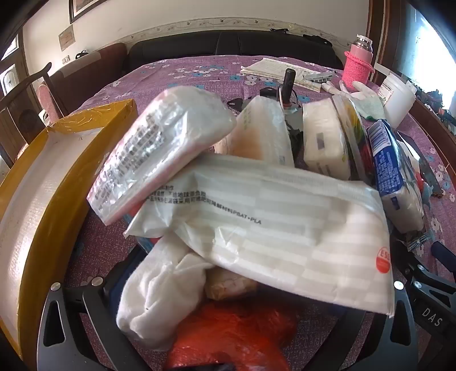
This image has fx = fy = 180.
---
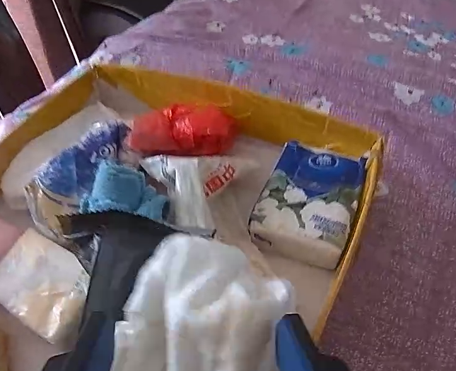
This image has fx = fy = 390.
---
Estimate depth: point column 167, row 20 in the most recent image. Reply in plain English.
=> Point column 167, row 20 in the most recent image sits about 429 mm away.
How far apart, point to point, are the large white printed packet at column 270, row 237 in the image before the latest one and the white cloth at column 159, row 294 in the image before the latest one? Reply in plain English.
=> 46 mm
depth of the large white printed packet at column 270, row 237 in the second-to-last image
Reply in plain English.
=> Somewhere near 59 mm.
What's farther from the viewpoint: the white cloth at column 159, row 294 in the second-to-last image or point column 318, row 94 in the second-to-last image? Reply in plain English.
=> Point column 318, row 94 in the second-to-last image lies farther out.
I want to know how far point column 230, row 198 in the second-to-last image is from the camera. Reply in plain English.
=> Point column 230, row 198 in the second-to-last image sits about 61 mm away.
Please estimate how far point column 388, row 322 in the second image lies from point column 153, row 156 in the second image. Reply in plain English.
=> Looks like 166 mm.
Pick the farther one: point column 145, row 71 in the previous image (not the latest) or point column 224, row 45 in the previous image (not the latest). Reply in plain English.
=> That would be point column 224, row 45 in the previous image (not the latest).
